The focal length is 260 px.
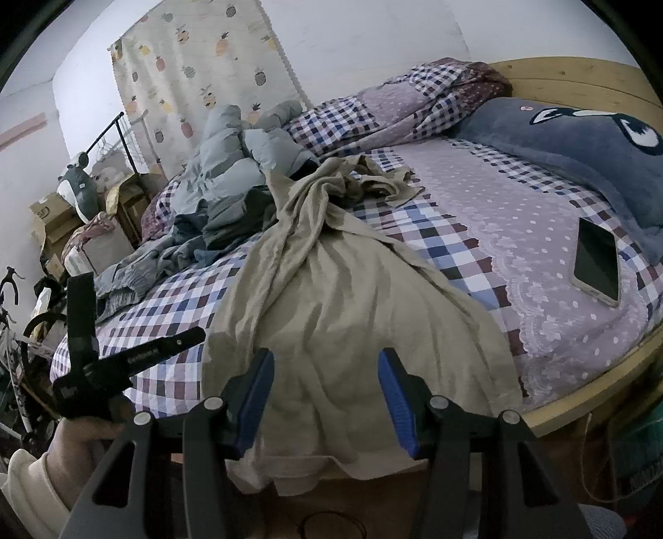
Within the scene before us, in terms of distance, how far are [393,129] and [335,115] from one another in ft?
0.780

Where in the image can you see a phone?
(597, 259)

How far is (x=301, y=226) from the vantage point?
38.4 cm

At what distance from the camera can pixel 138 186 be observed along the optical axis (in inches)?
52.16

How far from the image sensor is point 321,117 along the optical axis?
0.859m

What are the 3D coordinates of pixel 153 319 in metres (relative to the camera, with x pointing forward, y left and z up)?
(0.385, 0.319, -0.058)

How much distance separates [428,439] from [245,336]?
0.229m

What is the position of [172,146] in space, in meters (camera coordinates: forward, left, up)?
(1.302, 1.055, 0.960)

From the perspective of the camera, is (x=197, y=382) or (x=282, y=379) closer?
(x=282, y=379)

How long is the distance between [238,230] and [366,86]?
1200 millimetres

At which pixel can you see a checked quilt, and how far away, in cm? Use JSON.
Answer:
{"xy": [394, 104], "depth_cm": 77.6}

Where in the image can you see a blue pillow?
[580, 145]

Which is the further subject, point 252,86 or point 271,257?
point 252,86

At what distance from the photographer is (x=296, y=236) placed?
372 mm

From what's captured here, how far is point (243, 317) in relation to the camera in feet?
0.924

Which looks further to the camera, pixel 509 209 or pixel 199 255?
pixel 199 255

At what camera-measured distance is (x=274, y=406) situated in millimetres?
228

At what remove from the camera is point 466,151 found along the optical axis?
661 mm

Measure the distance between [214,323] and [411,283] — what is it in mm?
229

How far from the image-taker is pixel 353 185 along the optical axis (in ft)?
1.677
